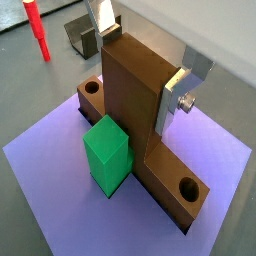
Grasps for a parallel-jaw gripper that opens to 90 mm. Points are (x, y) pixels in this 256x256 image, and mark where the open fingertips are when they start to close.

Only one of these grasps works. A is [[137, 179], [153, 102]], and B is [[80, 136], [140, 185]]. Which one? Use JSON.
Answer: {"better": "B", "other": "slips"}

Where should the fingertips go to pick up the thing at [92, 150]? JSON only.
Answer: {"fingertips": [[90, 211], [122, 121]]}

